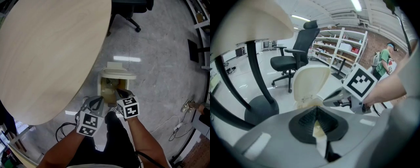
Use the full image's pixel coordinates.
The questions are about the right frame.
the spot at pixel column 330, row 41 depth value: 232 centimetres
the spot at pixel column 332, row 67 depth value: 238 centimetres
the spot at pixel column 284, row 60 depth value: 56 centimetres
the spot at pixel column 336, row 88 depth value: 113 centimetres
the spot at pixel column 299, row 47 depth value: 68 centimetres
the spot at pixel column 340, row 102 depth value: 16 centimetres
